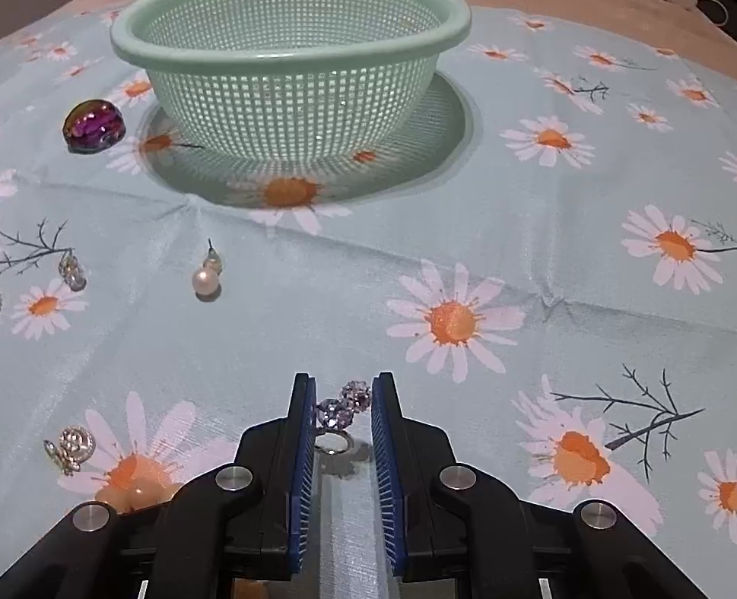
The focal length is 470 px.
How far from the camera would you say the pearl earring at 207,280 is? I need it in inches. 7.2
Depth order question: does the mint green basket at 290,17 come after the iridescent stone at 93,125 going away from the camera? Yes
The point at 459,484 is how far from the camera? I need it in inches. 3.1
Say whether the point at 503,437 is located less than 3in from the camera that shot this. No
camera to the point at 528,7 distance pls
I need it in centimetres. 49.0
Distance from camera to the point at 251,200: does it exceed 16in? No
